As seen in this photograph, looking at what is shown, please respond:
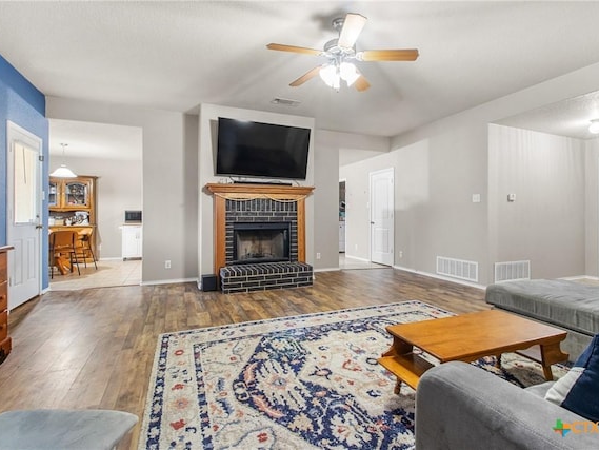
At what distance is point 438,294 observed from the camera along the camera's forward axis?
402cm

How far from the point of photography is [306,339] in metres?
2.57

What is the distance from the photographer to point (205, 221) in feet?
14.8

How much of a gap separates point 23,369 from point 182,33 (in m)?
2.85

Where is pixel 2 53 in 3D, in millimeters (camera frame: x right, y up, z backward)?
(-2913, 1685, -3064)

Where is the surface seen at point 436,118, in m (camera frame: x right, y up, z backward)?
(2.26, 1.75, -5.01)

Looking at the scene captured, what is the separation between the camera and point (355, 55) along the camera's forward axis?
2.56 meters

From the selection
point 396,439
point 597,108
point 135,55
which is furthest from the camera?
point 597,108

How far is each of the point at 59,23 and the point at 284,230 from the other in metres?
3.43

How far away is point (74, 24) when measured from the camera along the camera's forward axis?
8.47ft

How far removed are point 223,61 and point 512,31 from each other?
269 cm

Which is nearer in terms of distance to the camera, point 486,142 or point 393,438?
point 393,438

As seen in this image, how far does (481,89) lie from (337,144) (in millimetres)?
2587

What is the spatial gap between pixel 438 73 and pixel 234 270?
349 centimetres

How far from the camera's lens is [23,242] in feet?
12.1

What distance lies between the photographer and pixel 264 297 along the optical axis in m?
3.95

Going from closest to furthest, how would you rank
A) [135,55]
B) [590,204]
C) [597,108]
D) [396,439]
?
[396,439], [135,55], [597,108], [590,204]

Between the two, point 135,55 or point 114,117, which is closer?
point 135,55

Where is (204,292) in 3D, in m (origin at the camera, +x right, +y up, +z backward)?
(-1.30, -0.93, -4.24)

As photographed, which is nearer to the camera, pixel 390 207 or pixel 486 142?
pixel 486 142

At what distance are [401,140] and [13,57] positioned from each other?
222 inches

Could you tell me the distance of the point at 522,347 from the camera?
1.62m

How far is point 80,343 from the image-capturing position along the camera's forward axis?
2.56m
